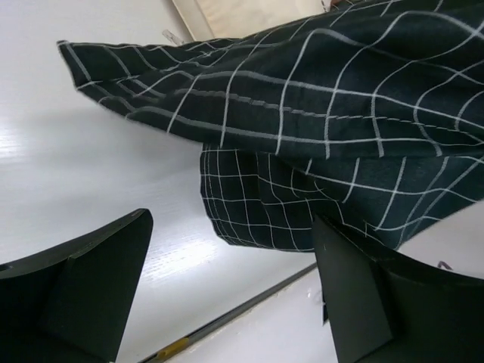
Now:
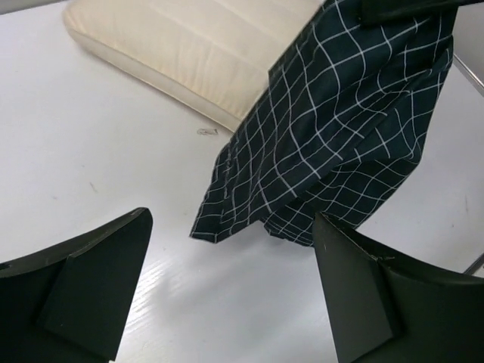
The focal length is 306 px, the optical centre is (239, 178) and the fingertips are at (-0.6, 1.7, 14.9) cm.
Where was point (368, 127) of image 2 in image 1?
[398, 148]
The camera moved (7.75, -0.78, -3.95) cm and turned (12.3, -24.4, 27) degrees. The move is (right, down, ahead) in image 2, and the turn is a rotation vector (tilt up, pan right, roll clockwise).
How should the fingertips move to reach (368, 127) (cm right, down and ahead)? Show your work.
In image 1: (398, 148)
Lens distortion: small
Without the rotation = (398, 148) rotated by (-12.3, 24.4, -27) degrees = (580, 82)
Shift in x = 580 - 368 = 212 px
Pixels from centre = 580 - 239 = 341 px
Depth = (focal length * move right - pixels from centre * move ahead) / shift = (306 * 7.75 - 341 * (-3.95)) / 212 = (2371.5 - (-1346.95)) / 212 = 3718.45 / 212 = 17.5 cm
Right of the camera = (x - centre x) * depth / focal length = (368 - 239) * 17.5 / 306 = 7.4 cm
Down from the camera = (y - centre y) * depth / focal length = (127 - 178) * 17.5 / 306 = -2.9 cm
From the fingertips = (right, down, depth) - fingertips = (7.4, -2.9, 17.5) - (-0.6, 1.7, 14.9) = (8.0, -4.6, 2.6) cm
Between the fingers? no
